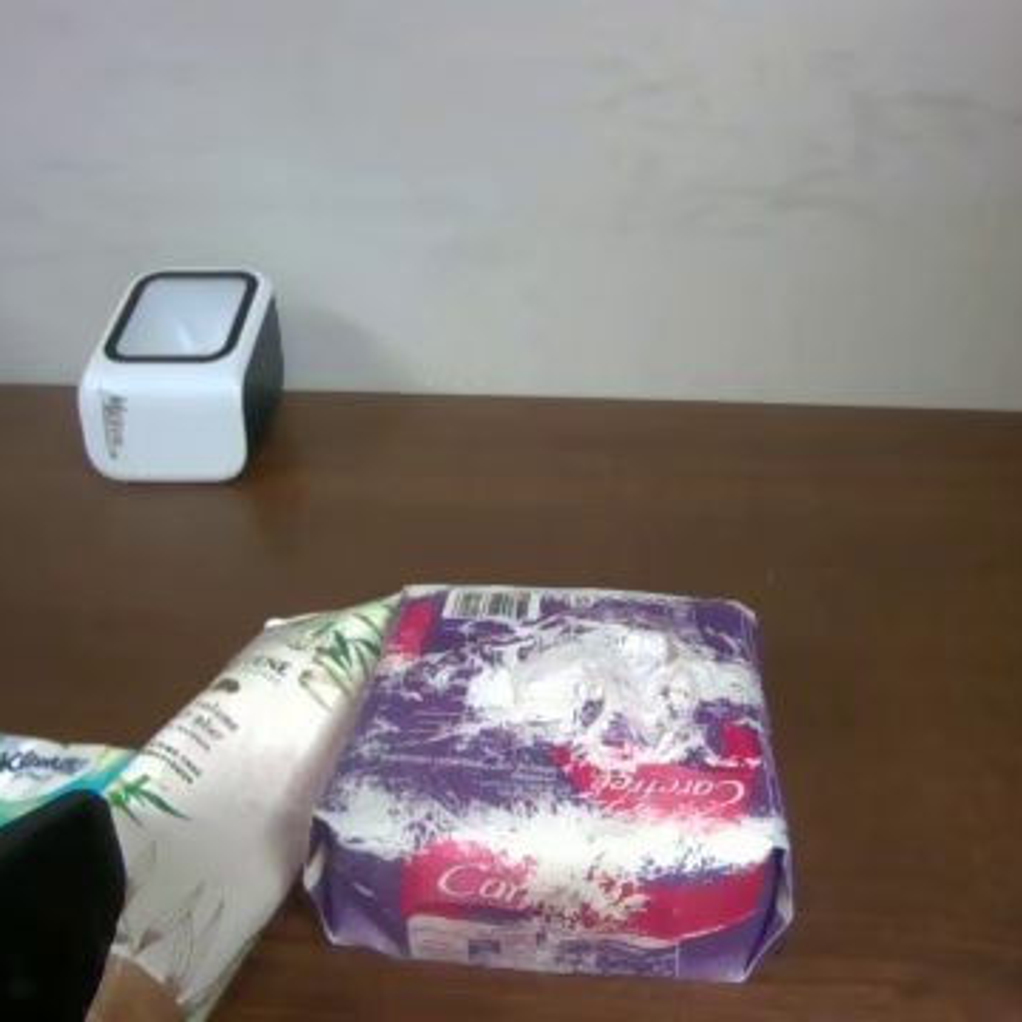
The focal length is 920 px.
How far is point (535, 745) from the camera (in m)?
0.26
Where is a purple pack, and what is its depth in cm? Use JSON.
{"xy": [555, 838], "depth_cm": 23.9}
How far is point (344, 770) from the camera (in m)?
0.25
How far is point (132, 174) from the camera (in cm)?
57.4
